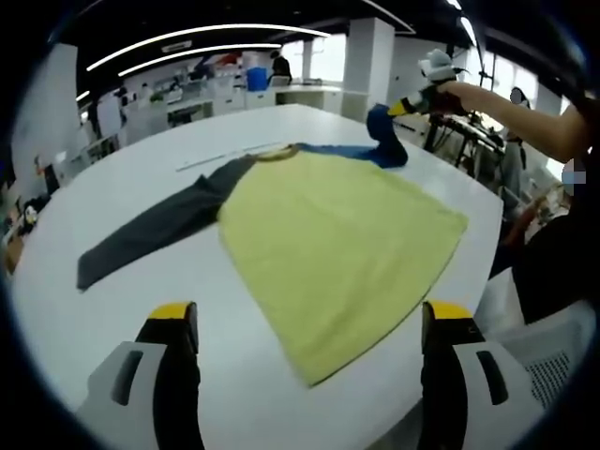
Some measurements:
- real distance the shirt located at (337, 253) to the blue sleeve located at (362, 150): 35.9 centimeters
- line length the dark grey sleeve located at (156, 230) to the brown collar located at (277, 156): 29.7 centimeters
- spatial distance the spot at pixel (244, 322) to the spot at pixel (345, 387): 11.2 centimeters
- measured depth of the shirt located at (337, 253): 23.6 centimeters
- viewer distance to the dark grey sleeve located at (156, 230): 24.0 centimeters
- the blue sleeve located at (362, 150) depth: 49.3 centimeters
